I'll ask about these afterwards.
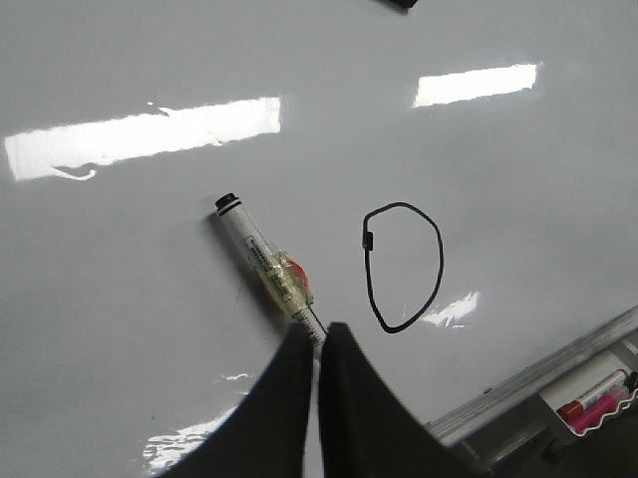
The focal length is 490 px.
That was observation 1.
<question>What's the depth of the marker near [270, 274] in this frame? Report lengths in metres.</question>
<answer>0.284 m</answer>
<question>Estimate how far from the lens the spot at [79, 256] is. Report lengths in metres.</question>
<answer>0.252 m</answer>
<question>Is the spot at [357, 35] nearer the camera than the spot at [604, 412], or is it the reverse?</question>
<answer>the spot at [357, 35]</answer>
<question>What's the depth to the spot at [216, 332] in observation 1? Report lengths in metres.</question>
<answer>0.279 m</answer>
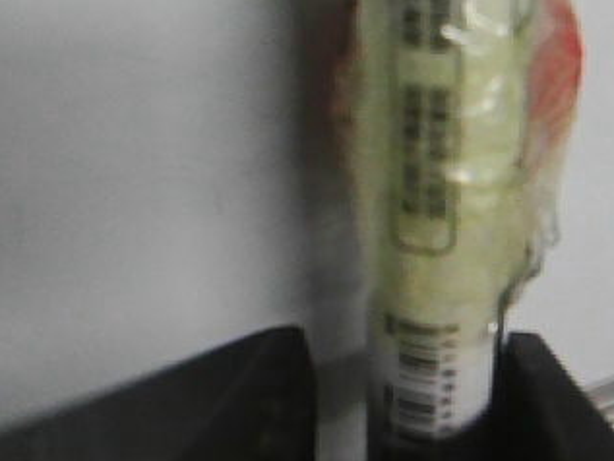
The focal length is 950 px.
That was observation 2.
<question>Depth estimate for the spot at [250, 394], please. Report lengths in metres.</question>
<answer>0.097 m</answer>
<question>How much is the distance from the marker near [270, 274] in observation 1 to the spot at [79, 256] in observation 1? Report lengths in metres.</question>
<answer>0.100 m</answer>
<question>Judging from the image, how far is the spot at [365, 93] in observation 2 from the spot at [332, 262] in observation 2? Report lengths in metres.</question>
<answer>0.030 m</answer>
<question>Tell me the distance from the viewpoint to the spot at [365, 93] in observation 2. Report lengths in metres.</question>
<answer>0.088 m</answer>
